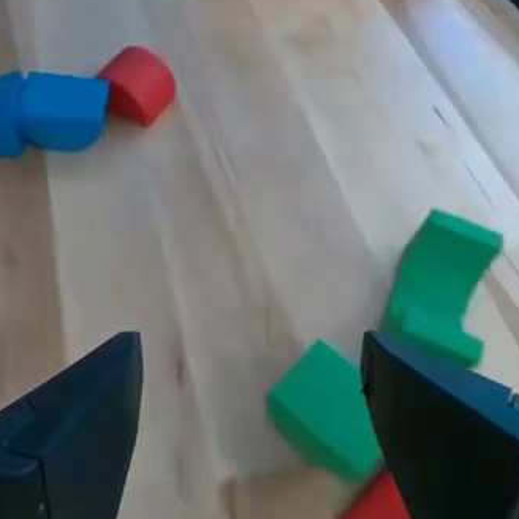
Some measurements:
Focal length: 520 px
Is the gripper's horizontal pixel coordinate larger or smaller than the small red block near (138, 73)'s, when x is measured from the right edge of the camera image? smaller
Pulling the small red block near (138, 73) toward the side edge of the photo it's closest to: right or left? left
